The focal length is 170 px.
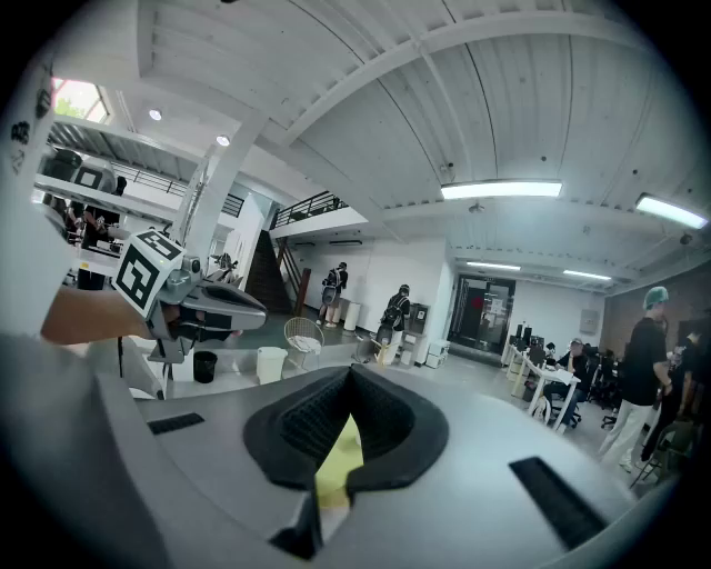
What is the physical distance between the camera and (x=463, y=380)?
2695mm

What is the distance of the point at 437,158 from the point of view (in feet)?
5.022

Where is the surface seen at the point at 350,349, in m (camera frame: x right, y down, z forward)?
(-0.071, 1.299, 3.102)

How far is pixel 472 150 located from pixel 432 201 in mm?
1142

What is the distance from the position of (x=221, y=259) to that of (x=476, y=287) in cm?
733.3

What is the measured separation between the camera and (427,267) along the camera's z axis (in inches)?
140.09

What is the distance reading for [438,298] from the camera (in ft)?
11.142

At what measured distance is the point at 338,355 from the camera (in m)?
2.878

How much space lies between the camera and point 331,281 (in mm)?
3975

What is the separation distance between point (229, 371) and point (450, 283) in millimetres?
4889

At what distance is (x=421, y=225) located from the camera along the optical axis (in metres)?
3.237

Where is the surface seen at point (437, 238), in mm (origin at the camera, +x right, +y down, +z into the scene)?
(1889, -999, 3533)

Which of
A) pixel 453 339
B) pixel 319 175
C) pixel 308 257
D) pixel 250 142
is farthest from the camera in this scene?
pixel 308 257

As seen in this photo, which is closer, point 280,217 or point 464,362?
point 464,362

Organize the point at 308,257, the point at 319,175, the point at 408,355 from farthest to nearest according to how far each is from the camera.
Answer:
the point at 308,257
the point at 408,355
the point at 319,175

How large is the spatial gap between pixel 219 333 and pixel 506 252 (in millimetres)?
4731

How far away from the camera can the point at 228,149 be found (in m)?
1.200

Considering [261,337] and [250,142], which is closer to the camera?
[250,142]

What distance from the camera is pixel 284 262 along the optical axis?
17.895 feet

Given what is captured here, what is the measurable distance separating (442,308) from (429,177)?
3031 millimetres

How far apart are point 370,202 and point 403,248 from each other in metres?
1.619

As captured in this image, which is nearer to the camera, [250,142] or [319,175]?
[250,142]

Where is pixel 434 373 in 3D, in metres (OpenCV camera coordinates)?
(1.611, 1.834, 2.920)
